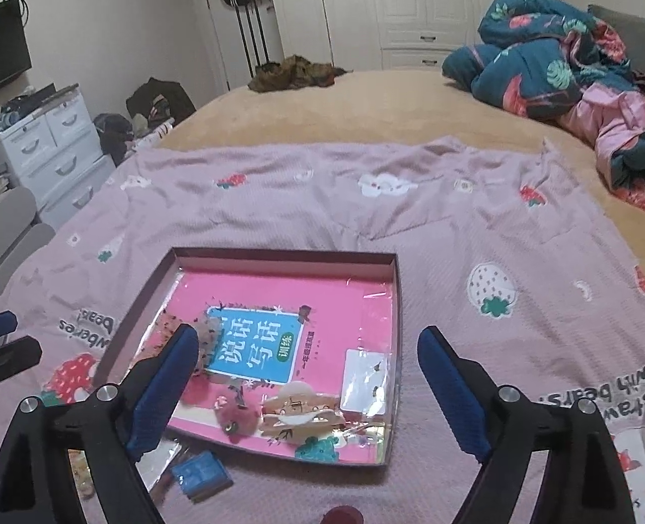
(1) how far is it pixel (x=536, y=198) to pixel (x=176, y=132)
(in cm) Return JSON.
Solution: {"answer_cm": 110.4}
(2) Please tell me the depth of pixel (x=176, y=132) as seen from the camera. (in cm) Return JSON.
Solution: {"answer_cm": 96.2}
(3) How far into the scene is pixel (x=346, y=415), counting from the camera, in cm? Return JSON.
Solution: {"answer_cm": 24.3}
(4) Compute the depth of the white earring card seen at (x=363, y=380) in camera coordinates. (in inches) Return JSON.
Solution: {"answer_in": 10.4}
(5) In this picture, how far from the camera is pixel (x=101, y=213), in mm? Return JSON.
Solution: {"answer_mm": 557}
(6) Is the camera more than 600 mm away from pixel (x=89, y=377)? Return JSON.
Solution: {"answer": false}
